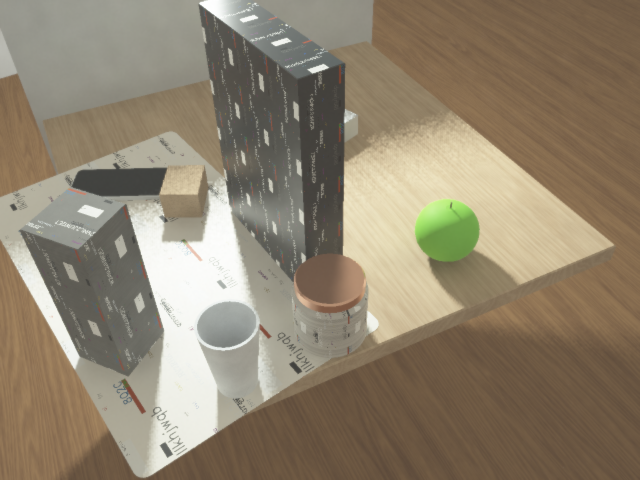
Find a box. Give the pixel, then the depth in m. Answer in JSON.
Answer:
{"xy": [184, 191], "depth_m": 0.885}

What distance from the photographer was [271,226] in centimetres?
79.7

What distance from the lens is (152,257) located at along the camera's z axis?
85.1 cm

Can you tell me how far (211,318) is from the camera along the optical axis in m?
0.66

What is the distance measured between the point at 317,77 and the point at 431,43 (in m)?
2.87

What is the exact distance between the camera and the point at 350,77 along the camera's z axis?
1.20 metres

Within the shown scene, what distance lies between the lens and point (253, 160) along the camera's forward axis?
758 mm

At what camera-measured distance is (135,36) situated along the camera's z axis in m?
1.09

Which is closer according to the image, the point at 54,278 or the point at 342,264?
the point at 54,278

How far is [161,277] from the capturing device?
82.3 centimetres

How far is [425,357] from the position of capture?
1818 mm

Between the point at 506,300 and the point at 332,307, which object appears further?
the point at 506,300

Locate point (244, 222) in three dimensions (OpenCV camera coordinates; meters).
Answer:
(-0.107, -0.025, 0.885)

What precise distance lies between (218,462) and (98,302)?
43.15 inches

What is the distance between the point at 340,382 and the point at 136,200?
99.9cm

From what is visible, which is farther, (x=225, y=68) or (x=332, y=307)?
(x=225, y=68)

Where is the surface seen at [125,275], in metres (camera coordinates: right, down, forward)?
(-0.203, 0.037, 0.651)

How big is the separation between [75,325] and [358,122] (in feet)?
1.98
